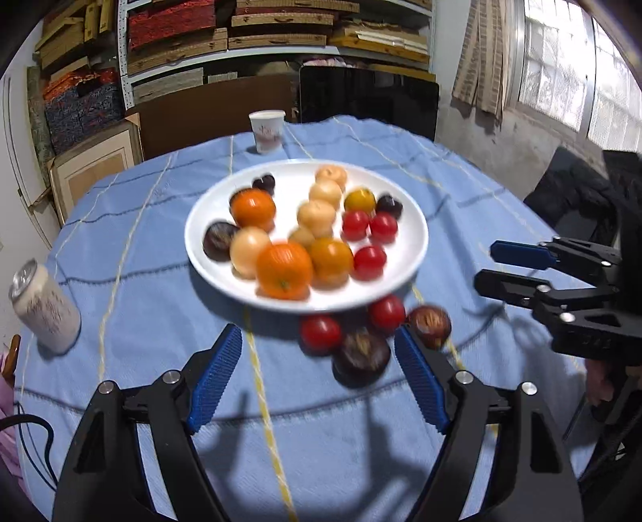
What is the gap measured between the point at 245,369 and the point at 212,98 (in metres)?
1.302

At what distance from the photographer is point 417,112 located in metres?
1.318

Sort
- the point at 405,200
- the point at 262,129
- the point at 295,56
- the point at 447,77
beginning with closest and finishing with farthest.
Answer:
the point at 405,200 → the point at 262,129 → the point at 295,56 → the point at 447,77

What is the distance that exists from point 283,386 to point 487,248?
29.5 cm

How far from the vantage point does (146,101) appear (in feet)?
2.654

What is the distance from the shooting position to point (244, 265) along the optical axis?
0.200 meters

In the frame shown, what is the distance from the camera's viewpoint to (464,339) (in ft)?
0.605

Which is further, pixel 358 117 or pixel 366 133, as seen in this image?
pixel 358 117

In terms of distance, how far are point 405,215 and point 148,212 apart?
0.370 meters

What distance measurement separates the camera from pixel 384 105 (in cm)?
121.4

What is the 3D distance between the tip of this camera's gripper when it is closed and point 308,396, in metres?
0.063

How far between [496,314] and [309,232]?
204mm

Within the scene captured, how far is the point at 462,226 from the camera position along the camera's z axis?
27.5 cm

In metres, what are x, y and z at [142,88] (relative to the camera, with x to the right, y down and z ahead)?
(-0.899, -0.907, 0.773)

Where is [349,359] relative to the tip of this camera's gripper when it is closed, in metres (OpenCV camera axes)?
(0.022, 0.028, 0.025)

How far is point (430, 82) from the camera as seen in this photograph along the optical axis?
3.866 ft

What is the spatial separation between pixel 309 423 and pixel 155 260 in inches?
9.39

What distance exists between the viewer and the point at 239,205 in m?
0.239

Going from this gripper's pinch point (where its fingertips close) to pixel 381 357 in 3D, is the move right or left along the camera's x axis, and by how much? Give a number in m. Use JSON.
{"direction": "right", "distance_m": 0.044}

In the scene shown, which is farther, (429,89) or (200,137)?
(429,89)

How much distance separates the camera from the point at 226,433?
0.430ft

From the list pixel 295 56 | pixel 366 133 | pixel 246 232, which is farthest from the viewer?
pixel 295 56

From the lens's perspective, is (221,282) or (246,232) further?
(246,232)

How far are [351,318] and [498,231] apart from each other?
28.3cm

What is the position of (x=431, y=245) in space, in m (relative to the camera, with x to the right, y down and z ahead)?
(0.136, -0.023, 0.272)

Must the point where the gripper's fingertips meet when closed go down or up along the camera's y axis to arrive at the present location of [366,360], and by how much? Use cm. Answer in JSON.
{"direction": "down", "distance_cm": 2.9}

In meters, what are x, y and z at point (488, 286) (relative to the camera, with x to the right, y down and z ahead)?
(0.109, 0.014, 0.130)
